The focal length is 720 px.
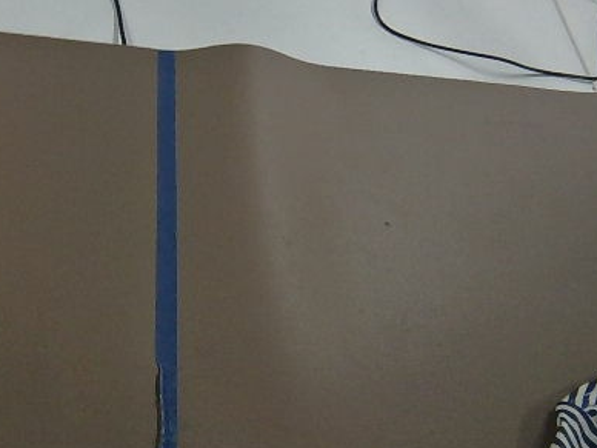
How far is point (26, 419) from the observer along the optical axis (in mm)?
289

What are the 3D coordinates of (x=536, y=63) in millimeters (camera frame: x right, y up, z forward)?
(221, 150, 681)

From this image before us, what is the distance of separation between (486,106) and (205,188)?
0.662 ft

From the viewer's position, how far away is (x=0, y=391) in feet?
0.957

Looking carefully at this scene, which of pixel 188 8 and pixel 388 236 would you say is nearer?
pixel 388 236

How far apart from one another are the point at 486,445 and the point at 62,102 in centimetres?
27.5

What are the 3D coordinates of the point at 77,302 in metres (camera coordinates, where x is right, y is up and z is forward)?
(-0.100, -0.036, 0.321)

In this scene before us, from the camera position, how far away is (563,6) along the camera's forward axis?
741 mm

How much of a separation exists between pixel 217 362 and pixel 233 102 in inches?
6.24

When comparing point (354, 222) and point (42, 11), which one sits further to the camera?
point (42, 11)

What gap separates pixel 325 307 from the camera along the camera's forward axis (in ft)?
1.168

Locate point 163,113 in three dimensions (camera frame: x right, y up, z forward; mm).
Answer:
(-75, 62, 393)

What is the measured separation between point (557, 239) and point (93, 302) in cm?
26.3

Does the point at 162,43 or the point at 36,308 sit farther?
the point at 162,43

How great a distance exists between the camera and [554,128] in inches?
18.63

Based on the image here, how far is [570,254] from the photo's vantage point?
418mm

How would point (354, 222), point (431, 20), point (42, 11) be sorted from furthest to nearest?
point (431, 20) > point (42, 11) > point (354, 222)

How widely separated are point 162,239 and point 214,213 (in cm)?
3.2

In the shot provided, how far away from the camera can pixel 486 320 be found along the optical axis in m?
0.379

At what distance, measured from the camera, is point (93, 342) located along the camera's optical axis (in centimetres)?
31.4

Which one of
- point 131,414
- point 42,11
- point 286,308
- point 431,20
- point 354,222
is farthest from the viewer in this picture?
point 431,20

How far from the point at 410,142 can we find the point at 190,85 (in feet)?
0.442

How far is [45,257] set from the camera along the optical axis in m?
0.328
